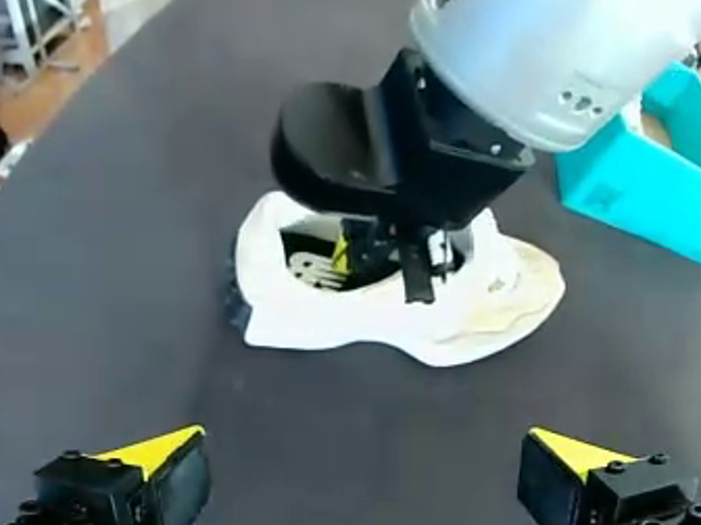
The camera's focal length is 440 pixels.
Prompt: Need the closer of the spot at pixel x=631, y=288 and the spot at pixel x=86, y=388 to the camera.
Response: Closer: the spot at pixel x=86, y=388

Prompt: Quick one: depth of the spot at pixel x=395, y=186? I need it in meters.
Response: The spot at pixel x=395, y=186 sits about 0.196 meters away.

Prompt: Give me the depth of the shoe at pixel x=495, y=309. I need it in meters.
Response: Approximately 0.337 meters.

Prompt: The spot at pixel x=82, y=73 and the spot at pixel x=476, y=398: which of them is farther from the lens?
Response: The spot at pixel x=82, y=73, it's more distant.

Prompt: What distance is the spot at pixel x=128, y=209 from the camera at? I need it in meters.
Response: Roughly 0.392 meters.

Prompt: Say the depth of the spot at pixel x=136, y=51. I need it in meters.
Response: Around 0.527 meters.

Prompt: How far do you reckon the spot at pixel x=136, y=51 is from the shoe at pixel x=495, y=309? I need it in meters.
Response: About 0.578 meters, straight-line.

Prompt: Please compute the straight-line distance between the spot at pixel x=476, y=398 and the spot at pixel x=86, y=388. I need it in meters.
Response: approx 0.327 meters

